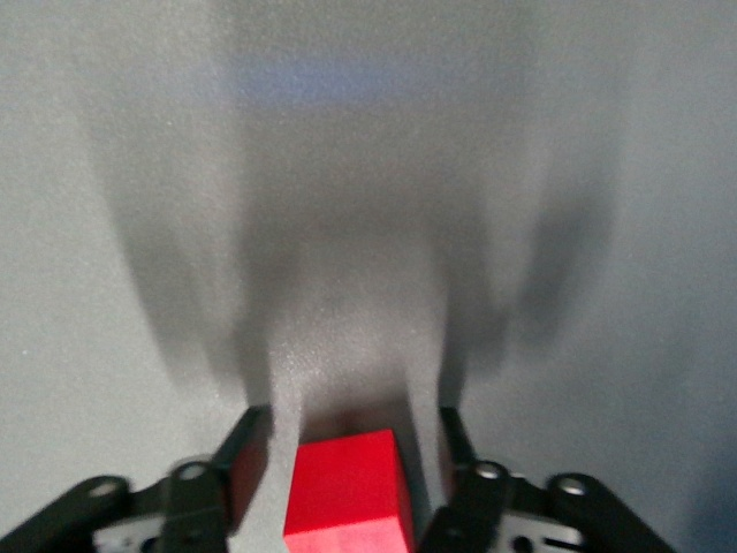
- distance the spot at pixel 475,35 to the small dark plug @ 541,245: can't see any small dark plug
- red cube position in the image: 348,491
